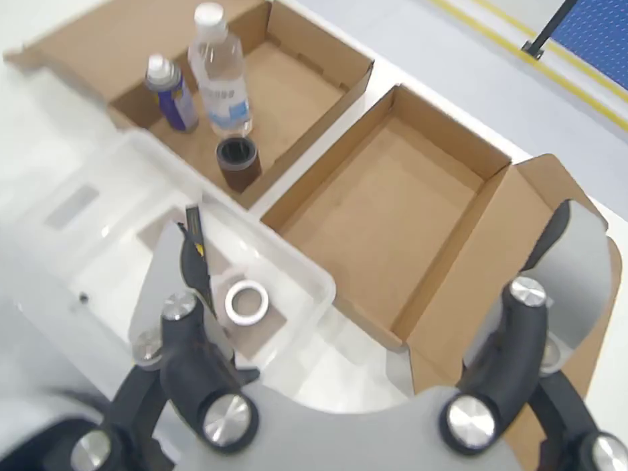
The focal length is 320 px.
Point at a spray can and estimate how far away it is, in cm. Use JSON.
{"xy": [164, 77], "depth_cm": 38.2}
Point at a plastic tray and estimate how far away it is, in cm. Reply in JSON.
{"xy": [84, 232], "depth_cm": 37.5}
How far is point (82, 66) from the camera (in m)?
0.46
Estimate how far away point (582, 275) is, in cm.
8.1
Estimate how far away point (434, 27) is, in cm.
199.5
